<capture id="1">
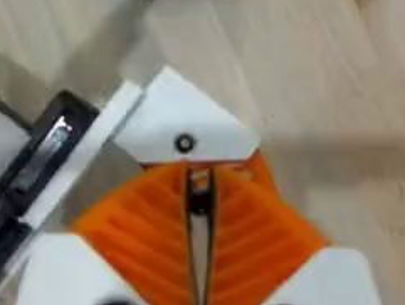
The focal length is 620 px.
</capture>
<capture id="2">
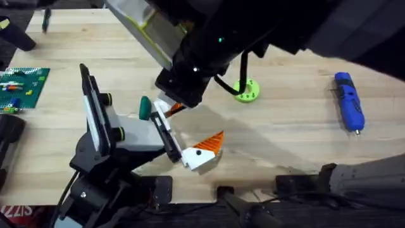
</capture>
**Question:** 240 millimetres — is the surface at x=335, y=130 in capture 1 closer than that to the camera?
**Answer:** no

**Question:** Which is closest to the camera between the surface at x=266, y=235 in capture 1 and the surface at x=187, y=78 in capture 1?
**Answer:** I'd say the surface at x=266, y=235 in capture 1.

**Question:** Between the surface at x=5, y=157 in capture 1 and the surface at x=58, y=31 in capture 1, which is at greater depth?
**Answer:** Farther: the surface at x=58, y=31 in capture 1

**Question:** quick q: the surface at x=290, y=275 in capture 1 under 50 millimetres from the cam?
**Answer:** no

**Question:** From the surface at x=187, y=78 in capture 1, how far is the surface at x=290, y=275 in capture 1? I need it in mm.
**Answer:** Roughly 304 millimetres in a straight line.

